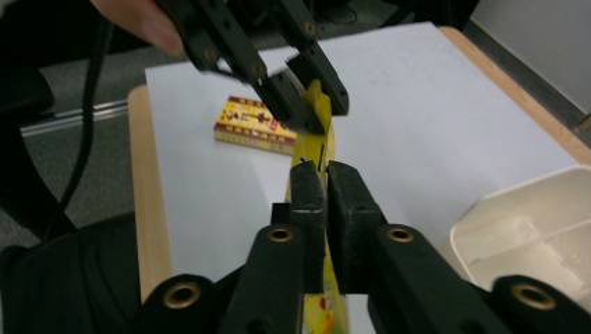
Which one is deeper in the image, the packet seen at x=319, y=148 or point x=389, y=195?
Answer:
point x=389, y=195
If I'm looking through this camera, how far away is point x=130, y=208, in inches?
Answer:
40.0
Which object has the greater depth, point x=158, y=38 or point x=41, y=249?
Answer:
point x=41, y=249
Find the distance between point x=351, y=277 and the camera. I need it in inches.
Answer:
3.1
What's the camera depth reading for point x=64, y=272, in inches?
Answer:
14.9
